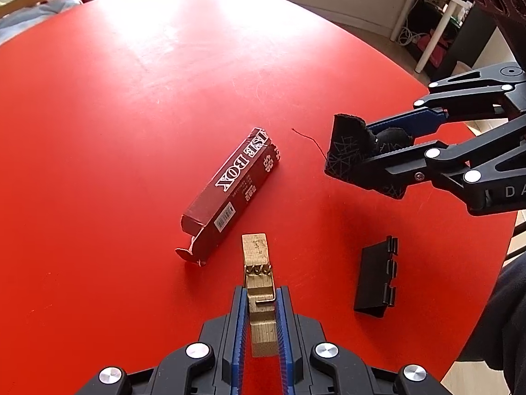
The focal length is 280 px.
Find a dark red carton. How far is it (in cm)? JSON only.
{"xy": [233, 190], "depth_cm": 15.5}
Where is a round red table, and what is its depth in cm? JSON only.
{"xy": [97, 122], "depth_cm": 18.9}
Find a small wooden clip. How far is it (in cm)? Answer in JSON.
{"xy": [257, 253], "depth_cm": 13.5}
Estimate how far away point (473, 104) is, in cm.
12.4
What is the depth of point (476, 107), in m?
0.12
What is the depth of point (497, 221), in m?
0.20
